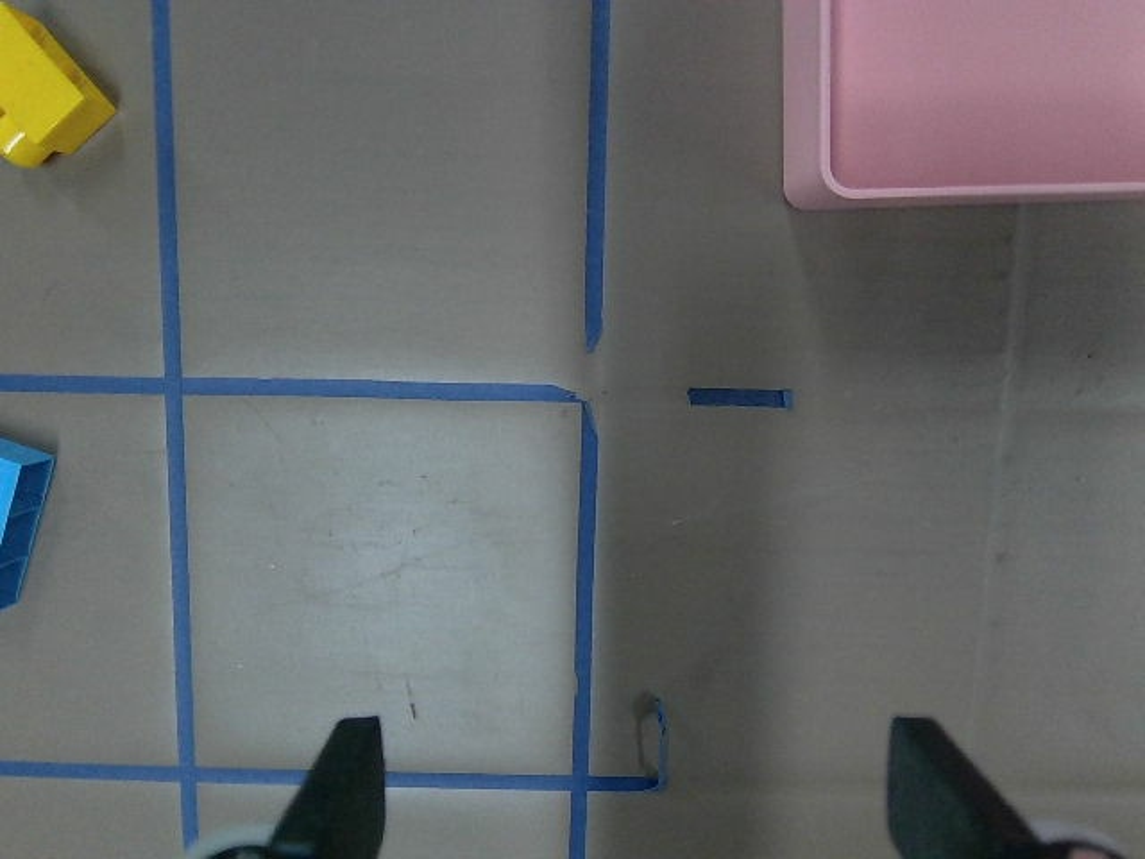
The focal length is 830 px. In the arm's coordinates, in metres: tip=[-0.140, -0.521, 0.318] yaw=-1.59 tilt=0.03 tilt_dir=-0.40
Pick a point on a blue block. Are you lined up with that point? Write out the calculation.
Blue block: at (25, 469)
Going straight down, the gripper lands at: (596, 485)
Error right in the picture ≈ -0.315 m
Error up in the picture ≈ 0.021 m
Picture right, in the arm's axes = (cos(yaw), sin(yaw)) = (cos(-1.59), sin(-1.59)) = (-0.019, -1.000)
Picture up, in the arm's axes = (-sin(yaw), cos(yaw)) = (1.000, -0.019)
Move = error right * picture right + error up * picture up = -0.315 * (-0.019, -1.000) + 0.021 * (1.000, -0.019) = (0.027, 0.315) m
New position = tip + move = (-0.140, -0.521) + (0.027, 0.315) = (-0.113, -0.206) m
Distance to move = sqrt(0.027^2 + 0.315^2) = 0.316 m
Lined up (within 0.02 m)? 0.316 >= 0.02, so no
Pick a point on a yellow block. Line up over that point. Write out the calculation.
Yellow block: at (54, 108)
Going straight down, the gripper lands at: (596, 485)
Error right in the picture ≈ -0.277 m
Error up in the picture ≈ 0.210 m
Picture right, in the arm's axes = (cos(yaw), sin(yaw)) = (cos(-1.59), sin(-1.59)) = (-0.019, -1.000)
Picture up, in the arm's axes = (-sin(yaw), cos(yaw)) = (1.000, -0.019)
Move = error right * picture right + error up * picture up = -0.277 * (-0.019, -1.000) + 0.210 * (1.000, -0.019) = (0.215, 0.273) m
New position = tip + move = (-0.140, -0.521) + (0.215, 0.273) = (0.075, -0.248) m
Distance to move = sqrt(0.215^2 + 0.273^2) = 0.347 m
Lined up to begin with (within 0.02 m)? 0.347 >= 0.02, so no
